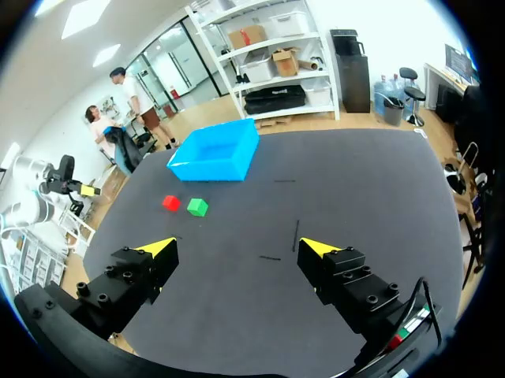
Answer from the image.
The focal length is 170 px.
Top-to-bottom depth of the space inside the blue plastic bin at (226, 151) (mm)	71 millimeters
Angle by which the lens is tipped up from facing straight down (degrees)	43 deg
